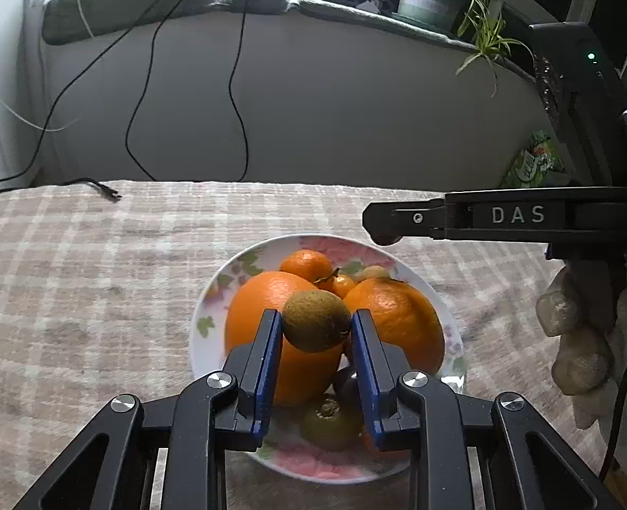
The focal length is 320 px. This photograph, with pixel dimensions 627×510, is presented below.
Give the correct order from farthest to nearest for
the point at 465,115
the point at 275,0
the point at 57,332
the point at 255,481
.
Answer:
the point at 465,115, the point at 275,0, the point at 57,332, the point at 255,481

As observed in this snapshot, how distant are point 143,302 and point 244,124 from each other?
1.391ft

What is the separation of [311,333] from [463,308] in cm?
21.1

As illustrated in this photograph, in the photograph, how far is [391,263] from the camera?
0.816 ft

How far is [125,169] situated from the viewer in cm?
52.1

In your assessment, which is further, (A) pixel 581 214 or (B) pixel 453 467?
(A) pixel 581 214

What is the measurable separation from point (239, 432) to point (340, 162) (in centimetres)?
63.9

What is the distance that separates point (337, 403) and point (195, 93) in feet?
1.67

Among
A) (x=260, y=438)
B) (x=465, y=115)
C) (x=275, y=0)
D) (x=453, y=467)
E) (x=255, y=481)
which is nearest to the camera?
(x=453, y=467)

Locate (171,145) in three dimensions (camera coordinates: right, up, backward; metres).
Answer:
(-0.257, 0.194, -0.520)

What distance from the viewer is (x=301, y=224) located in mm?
307

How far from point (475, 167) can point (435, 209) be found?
0.77 metres

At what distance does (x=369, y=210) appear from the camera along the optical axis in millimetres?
178

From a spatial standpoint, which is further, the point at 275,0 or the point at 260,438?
the point at 275,0

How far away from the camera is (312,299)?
4.67 inches

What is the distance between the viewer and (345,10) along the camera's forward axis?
42.4cm

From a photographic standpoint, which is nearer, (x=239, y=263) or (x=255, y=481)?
(x=255, y=481)

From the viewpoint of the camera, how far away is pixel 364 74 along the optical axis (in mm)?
519

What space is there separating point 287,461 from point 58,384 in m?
0.15

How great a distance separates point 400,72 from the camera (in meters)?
0.53

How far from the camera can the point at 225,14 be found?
380mm

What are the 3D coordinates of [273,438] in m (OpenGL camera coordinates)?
(-0.021, -0.096, -0.150)

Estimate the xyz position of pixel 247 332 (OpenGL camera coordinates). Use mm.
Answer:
(-32, -38, -153)
